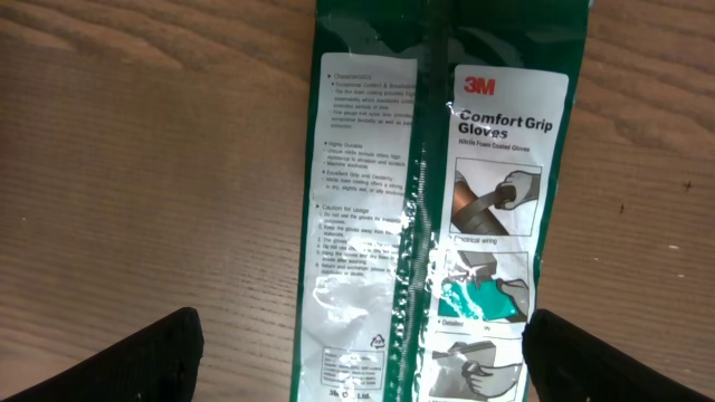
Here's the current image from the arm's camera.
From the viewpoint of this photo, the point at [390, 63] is 18.3 cm away.
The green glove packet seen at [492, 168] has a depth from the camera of 18.6 cm.
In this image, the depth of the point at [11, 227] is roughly 20.7 cm.
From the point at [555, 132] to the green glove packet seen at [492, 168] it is 3.9 cm.
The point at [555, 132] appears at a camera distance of 18.9 cm.
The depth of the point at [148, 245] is 20.8 cm.
